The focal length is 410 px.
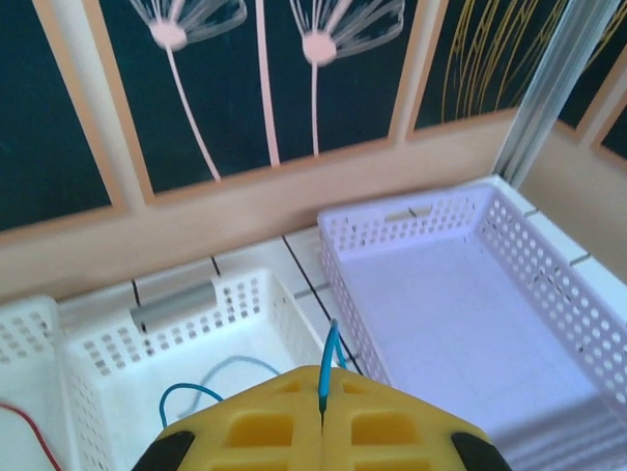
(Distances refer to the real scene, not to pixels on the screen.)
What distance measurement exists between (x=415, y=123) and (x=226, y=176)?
0.268 meters

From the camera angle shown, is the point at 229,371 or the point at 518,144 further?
the point at 518,144

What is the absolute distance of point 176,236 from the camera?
1.633 ft

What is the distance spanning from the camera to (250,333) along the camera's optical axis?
1.499 feet

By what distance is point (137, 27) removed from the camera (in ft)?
1.086

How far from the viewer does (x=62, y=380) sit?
32.8cm

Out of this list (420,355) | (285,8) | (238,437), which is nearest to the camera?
(238,437)

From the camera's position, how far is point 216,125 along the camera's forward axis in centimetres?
42.4

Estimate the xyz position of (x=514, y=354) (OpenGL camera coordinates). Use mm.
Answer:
(228, -135, -461)

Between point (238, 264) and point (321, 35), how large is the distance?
0.938 feet

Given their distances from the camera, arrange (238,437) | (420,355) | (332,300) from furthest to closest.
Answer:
(332,300) → (420,355) → (238,437)

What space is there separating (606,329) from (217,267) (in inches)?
17.50

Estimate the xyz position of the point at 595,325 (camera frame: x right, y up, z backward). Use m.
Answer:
(0.300, -0.095, -0.431)

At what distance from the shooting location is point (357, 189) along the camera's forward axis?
59.4 centimetres

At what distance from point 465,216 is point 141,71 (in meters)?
0.434

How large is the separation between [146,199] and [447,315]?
0.371m

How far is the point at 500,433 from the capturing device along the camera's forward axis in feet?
1.314

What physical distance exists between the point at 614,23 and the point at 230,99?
1.662ft

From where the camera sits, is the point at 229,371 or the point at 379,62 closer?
the point at 229,371

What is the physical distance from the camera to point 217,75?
0.388m

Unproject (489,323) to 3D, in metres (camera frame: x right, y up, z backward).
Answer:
(0.211, -0.105, -0.487)

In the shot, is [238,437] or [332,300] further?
[332,300]

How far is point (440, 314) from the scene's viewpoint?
1.611ft
